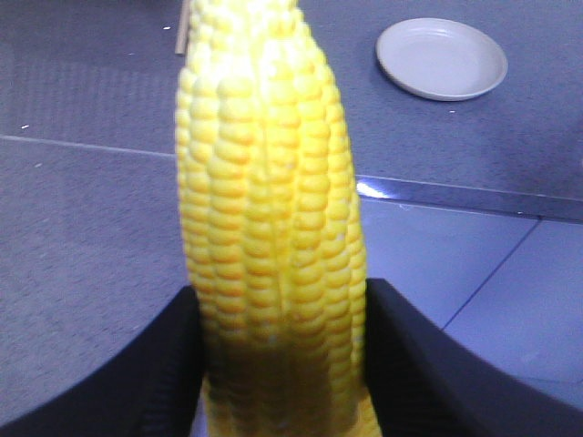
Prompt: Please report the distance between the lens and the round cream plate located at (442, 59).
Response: About 75.6 centimetres.

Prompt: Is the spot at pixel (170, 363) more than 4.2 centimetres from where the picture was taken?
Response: Yes.

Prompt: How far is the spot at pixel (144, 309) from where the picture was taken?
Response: About 58.1 centimetres.

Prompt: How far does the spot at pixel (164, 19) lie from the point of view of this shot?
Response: About 76.9 centimetres.

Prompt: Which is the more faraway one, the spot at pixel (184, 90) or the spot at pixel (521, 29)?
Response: The spot at pixel (521, 29).

